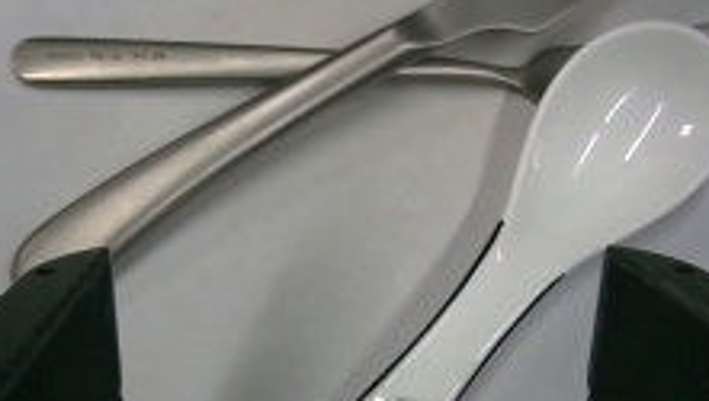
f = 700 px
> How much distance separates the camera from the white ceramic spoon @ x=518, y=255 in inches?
6.2
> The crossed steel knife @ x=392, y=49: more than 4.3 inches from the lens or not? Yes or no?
Yes.
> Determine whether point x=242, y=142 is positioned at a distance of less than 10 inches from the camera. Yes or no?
Yes.
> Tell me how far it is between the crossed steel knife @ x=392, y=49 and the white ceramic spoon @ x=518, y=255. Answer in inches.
2.3
